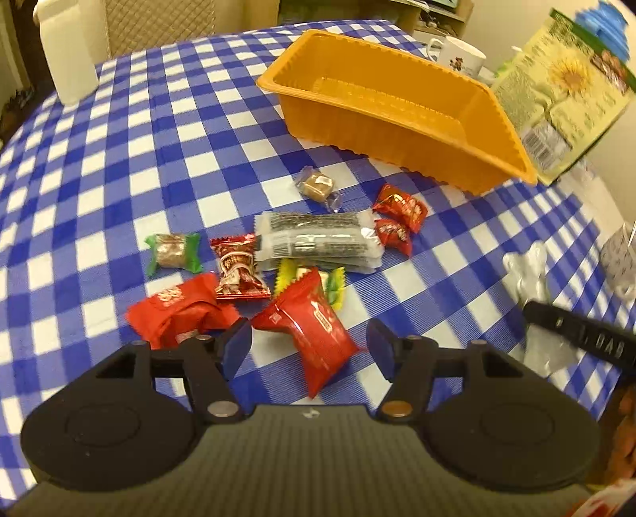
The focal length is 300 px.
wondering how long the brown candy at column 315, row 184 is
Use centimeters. 4.1 cm, roughly.
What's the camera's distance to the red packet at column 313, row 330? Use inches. 5.9 in from the camera.
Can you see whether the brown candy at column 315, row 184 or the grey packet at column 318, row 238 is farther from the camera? The more distant is the brown candy.
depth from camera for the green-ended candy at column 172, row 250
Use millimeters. 188 mm.
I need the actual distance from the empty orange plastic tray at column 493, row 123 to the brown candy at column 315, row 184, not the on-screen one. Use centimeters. Around 25.3 cm, point to point.
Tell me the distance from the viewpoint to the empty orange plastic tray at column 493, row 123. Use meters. Close to 0.292 m.
